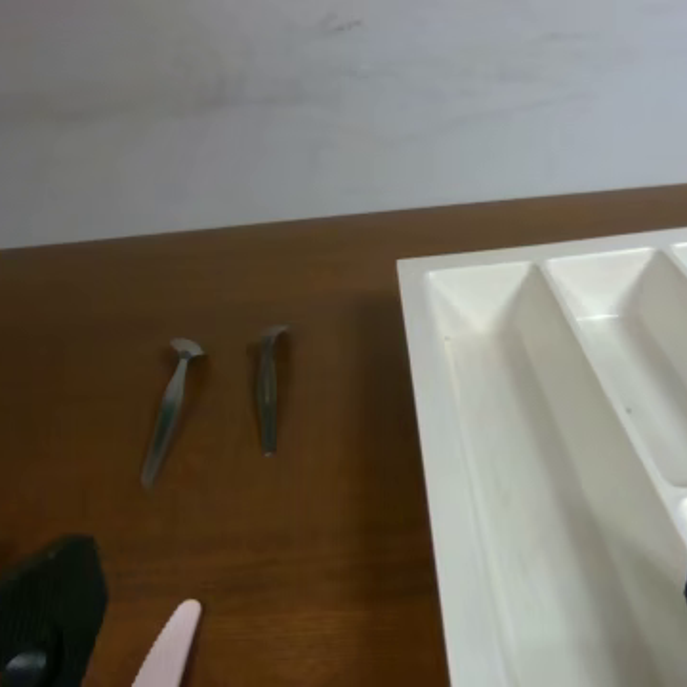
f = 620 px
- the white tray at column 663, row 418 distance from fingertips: 295 millimetres
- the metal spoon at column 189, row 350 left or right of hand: left
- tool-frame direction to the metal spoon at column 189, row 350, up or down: down
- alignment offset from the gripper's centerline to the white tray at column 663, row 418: right by 148 millimetres; down by 119 millimetres
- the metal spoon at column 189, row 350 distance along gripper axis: 316 millimetres
